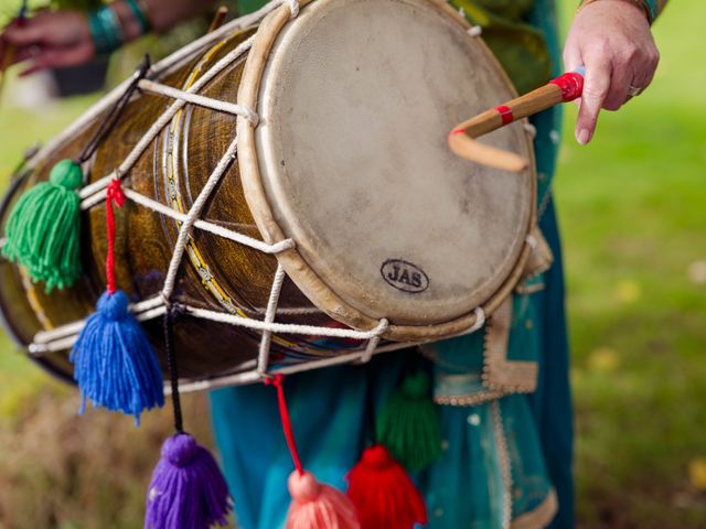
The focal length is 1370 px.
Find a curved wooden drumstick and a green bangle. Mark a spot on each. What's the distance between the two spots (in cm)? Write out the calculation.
Curved wooden drumstick: pixel (509, 116), depth ≈ 115.7 cm
Green bangle: pixel (105, 30), depth ≈ 163.7 cm
Gap across the image ≈ 45.6 cm
Depth gap = 163.7 − 115.7 = 48.0 cm
Total distance = √(gap across the image² + depth gap²) = √(45.6² + 48.0²) = 66.2 cm
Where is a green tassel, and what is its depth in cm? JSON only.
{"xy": [410, 423], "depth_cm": 147.6}
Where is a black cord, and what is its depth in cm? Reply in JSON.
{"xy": [173, 364], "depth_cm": 135.6}
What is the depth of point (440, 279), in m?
1.27
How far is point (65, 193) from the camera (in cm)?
137.1
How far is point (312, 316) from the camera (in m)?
1.25
